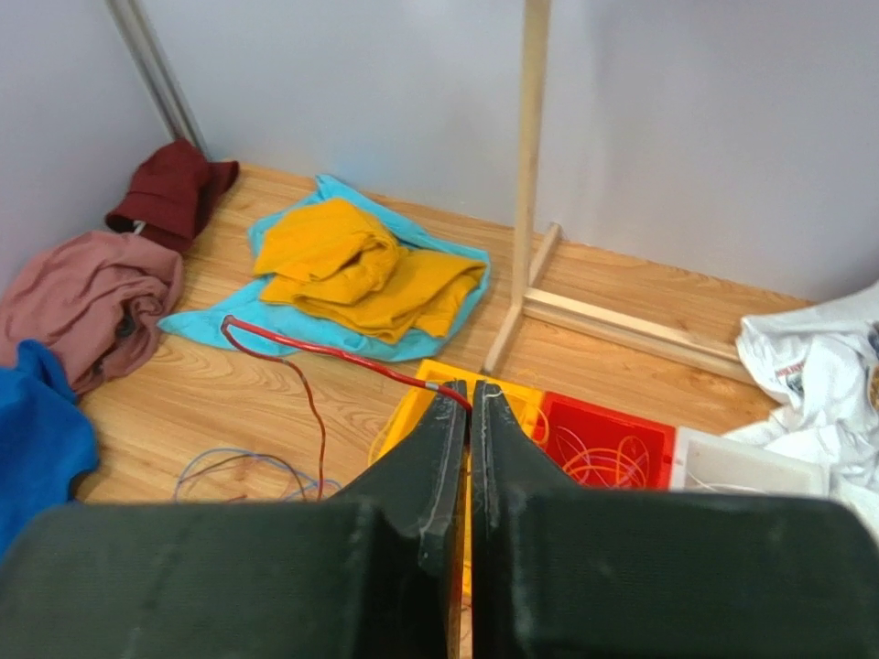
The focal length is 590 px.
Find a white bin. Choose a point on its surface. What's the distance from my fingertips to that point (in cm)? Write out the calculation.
Where the fingertips would meet: at (464, 395), depth ≈ 14.9 cm
White bin: at (748, 467), depth ≈ 50.7 cm
Forward = object depth - fingertip depth = 50.7 - 14.9 = 35.8 cm
Right of the fingertips ≈ 24.4 cm
Down from the fingertips ≈ 10.4 cm
Straight-line distance = √(forward² + right² + down²) = √(35.8² + 24.4² + 10.4²) = 44.6 cm
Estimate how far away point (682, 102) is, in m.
0.577
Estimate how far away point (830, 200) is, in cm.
59.7
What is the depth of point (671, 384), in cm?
63.8
